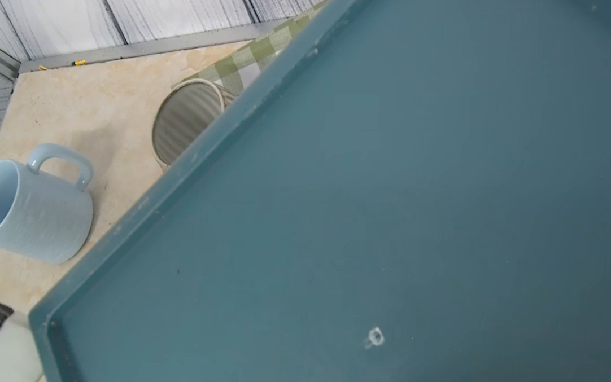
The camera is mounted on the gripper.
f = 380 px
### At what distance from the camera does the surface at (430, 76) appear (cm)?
Looking through the camera, the surface at (430, 76) is about 12.2 cm away.

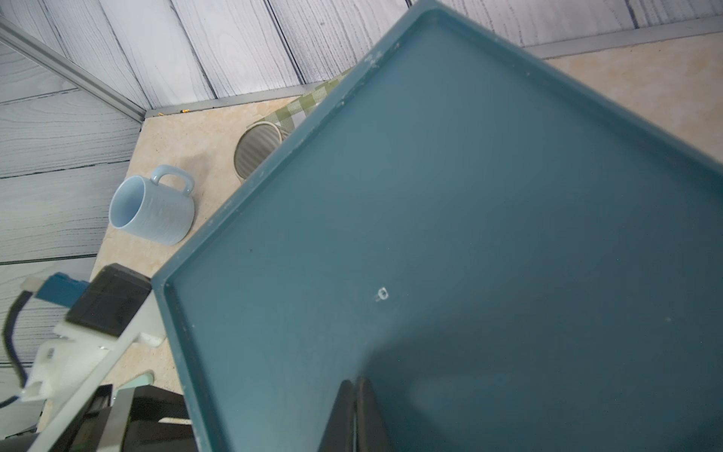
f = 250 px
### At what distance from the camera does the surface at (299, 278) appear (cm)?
Looking through the camera, the surface at (299, 278) is about 11.4 cm away.

